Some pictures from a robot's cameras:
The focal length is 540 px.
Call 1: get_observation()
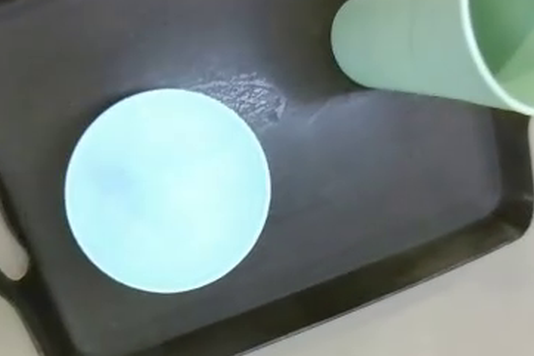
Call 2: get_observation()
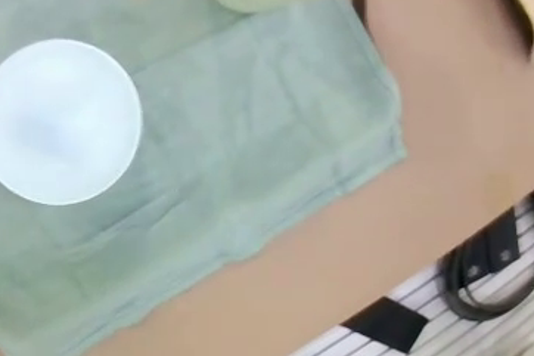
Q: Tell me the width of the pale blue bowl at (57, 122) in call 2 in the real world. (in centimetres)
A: 11.7
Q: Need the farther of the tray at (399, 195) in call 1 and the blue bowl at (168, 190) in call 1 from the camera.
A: tray
